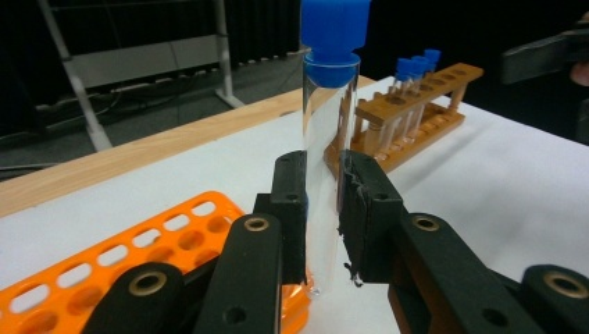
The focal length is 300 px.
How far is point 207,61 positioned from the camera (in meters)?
1.755

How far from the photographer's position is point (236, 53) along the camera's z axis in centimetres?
230.2

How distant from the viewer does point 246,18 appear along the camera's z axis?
221.9 centimetres

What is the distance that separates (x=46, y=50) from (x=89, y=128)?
542 millimetres

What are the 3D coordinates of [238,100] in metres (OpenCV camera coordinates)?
(-0.337, -0.405, 1.842)

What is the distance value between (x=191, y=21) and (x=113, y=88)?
0.650 meters

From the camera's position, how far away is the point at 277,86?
2133 millimetres

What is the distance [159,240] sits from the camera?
0.208 m

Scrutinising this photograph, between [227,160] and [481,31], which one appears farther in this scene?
[481,31]

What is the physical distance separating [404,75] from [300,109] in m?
0.244

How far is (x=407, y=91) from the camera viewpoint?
32.3 centimetres

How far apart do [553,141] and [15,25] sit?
2.170 metres

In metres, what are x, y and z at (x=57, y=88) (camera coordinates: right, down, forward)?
(-1.379, -0.460, 1.745)

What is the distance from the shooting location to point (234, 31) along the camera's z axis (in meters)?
2.196

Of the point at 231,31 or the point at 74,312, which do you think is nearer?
the point at 74,312

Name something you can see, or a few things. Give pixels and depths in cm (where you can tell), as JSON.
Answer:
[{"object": "orange rack", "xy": [138, 256]}, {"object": "blue cap", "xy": [334, 32], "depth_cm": 5.7}, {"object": "clear tube", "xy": [320, 173]}]

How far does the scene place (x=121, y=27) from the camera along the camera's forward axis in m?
1.636

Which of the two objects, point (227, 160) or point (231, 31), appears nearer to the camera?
point (227, 160)
